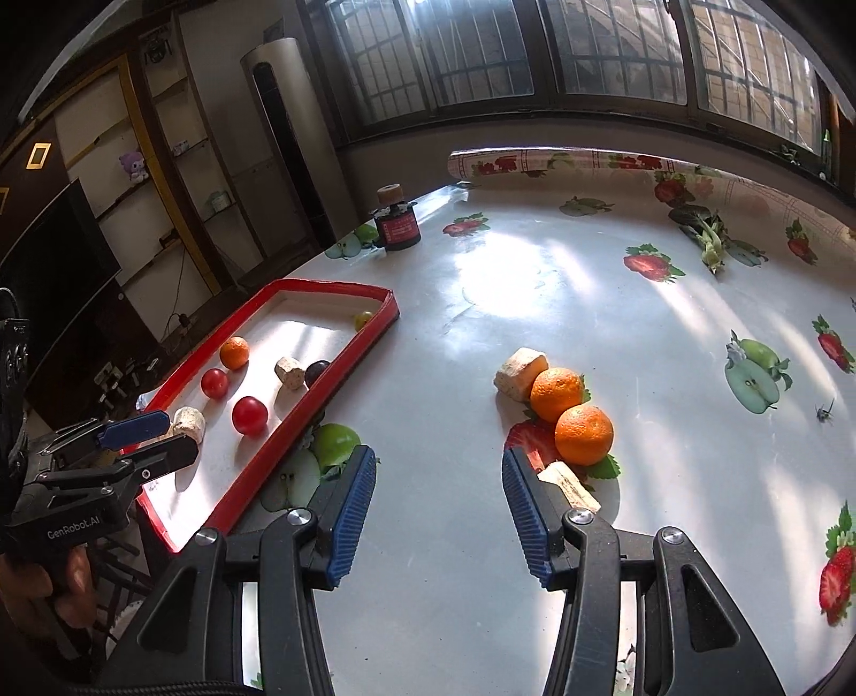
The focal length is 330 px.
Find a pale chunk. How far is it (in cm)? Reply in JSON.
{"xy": [519, 372], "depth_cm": 20.7}
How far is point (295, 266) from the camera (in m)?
1.436
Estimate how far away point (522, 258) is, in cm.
35.5
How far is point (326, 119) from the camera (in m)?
1.545
